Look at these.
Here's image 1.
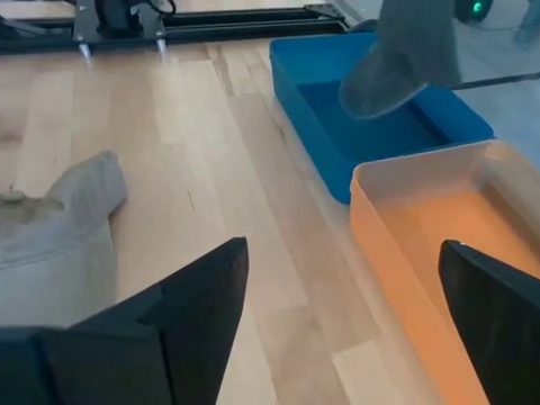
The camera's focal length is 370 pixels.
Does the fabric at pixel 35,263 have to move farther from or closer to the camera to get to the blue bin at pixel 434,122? farther
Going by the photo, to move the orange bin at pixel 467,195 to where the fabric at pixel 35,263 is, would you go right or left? left
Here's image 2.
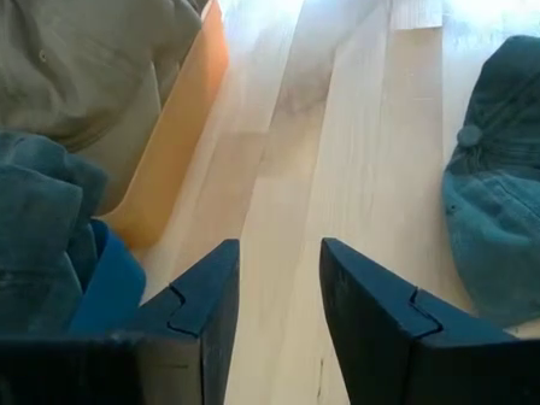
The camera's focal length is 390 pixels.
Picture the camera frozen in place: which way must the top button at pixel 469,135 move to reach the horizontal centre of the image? left
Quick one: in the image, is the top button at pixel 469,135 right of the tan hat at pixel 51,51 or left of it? right
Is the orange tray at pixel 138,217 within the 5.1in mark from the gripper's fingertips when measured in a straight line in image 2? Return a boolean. False
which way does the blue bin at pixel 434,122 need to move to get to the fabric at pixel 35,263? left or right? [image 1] left
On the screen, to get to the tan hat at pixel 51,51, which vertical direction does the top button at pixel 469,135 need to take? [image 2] up
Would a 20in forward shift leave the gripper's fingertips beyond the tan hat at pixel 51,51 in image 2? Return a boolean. True
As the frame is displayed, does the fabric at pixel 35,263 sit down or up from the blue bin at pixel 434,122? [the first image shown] down
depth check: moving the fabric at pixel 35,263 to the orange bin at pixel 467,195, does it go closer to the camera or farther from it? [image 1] farther
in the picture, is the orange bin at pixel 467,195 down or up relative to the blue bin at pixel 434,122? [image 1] down
